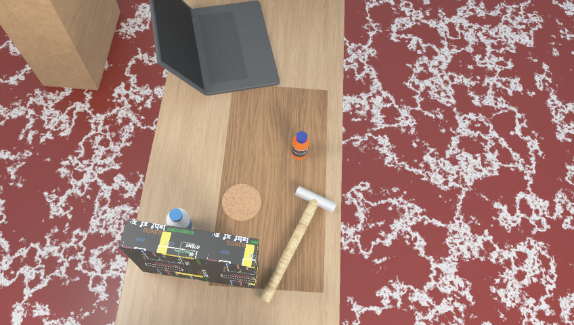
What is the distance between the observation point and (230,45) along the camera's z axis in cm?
146.9

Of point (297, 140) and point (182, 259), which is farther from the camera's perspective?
point (297, 140)

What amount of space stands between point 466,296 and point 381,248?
40.6 cm

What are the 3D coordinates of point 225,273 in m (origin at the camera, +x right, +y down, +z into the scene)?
(-0.137, 0.244, 1.056)

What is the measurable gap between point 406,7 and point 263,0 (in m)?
1.459

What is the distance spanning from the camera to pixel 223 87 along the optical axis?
140.4 centimetres

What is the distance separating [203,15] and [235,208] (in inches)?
25.88

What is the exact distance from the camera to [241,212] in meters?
1.249

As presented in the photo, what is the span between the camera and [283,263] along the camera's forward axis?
1175 mm

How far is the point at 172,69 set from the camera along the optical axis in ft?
4.147

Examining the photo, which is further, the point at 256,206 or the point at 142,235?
the point at 256,206

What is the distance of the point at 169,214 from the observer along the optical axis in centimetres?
112.1

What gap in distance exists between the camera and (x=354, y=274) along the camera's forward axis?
2079 millimetres

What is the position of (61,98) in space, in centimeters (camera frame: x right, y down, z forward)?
(-112.0, -31.8, 238.3)

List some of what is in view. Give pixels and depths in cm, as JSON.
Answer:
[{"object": "coaster", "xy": [241, 202], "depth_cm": 126.0}, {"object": "box", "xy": [191, 253], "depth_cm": 97.2}, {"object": "laptop", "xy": [214, 45], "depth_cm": 146.6}, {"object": "hammer", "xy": [296, 237], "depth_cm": 120.4}]

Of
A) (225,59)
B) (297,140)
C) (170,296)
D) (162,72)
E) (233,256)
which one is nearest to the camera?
(233,256)

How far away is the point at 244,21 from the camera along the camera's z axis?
151.5 cm

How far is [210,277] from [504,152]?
1.809m
